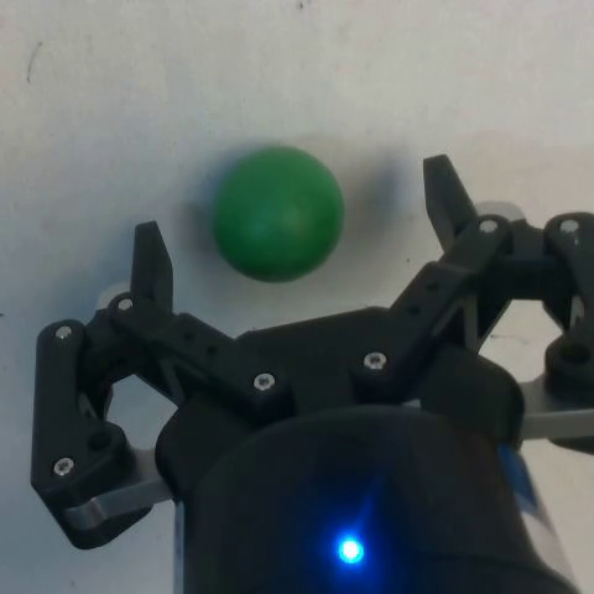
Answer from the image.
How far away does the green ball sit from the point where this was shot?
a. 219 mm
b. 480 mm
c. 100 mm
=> a
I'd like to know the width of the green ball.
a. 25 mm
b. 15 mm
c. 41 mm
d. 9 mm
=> c
